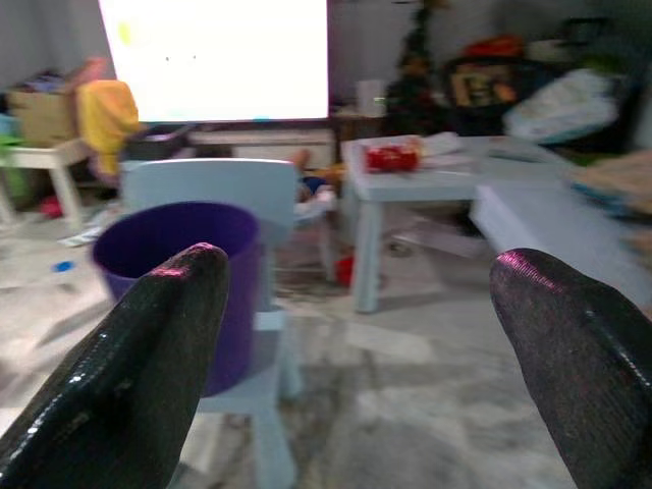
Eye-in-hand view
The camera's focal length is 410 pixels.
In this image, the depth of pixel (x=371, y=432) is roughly 99 centimetres.
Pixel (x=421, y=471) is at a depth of 90 centimetres.
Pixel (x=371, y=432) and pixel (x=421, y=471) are 14 centimetres apart.
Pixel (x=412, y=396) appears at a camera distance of 107 centimetres.
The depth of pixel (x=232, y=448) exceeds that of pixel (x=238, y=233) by 13 centimetres.
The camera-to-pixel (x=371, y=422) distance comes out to 101 centimetres.
